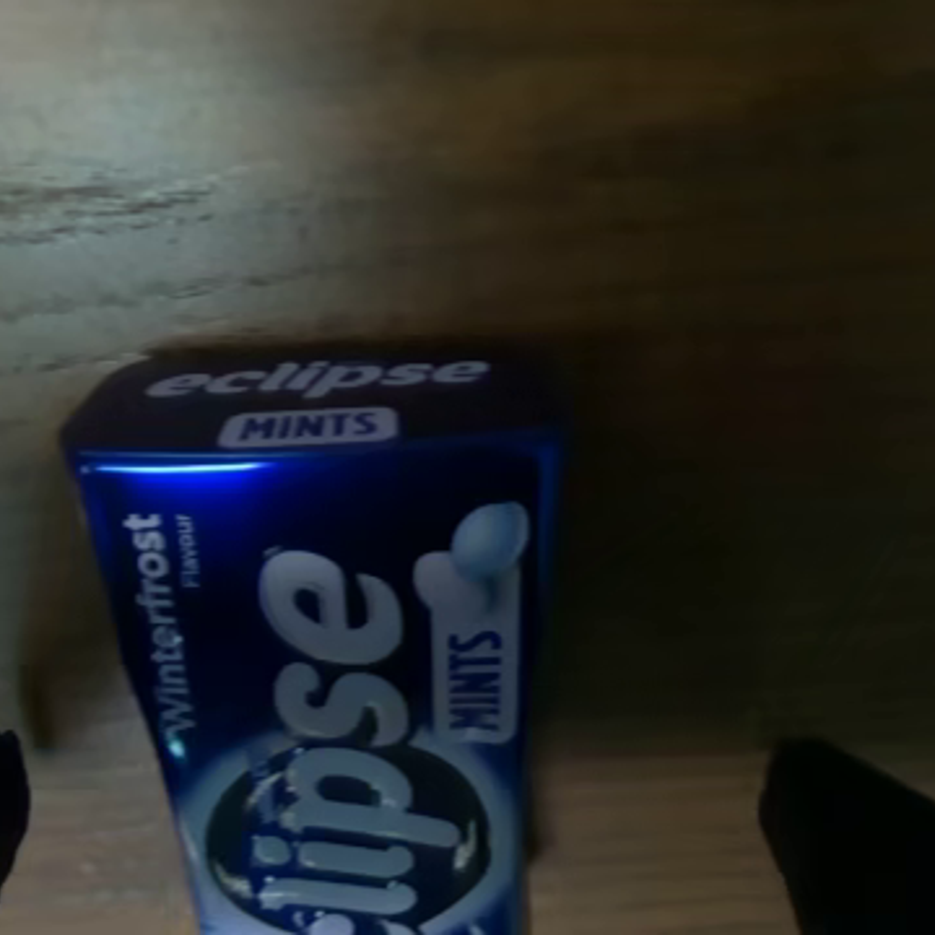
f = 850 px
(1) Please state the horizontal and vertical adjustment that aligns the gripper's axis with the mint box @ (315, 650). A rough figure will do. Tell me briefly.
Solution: You'd go 0 inches left and 1 inch up.
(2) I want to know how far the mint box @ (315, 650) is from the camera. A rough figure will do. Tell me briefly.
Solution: 3 inches, roughly.
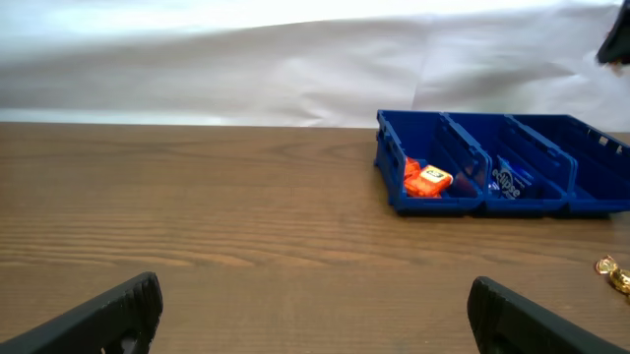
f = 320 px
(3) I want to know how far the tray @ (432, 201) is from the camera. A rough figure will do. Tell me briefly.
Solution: 15 inches, roughly.
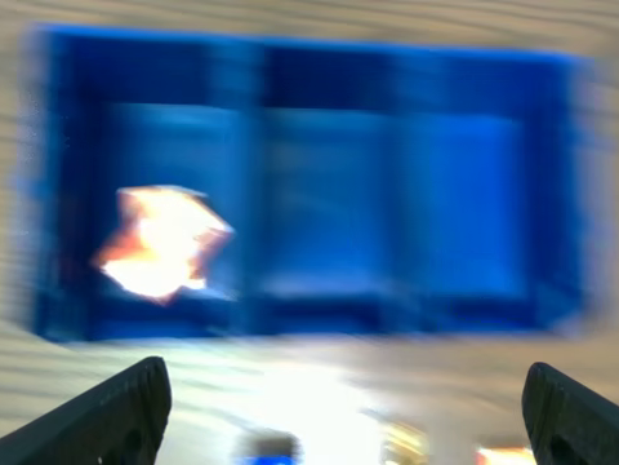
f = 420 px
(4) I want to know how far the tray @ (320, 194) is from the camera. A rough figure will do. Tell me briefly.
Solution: 12 inches, roughly.
